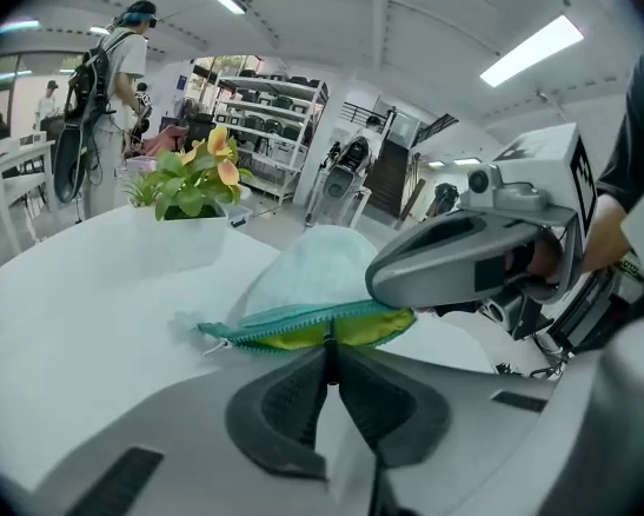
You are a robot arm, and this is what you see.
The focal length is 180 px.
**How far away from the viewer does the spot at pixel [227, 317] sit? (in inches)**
6 in.

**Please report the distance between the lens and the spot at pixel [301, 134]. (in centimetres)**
229 cm.

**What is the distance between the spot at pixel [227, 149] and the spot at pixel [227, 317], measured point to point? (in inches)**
6 in.

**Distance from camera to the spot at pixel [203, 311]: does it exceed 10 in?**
No.

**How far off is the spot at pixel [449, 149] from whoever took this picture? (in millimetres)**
3971 mm.

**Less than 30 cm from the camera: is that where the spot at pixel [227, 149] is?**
Yes.

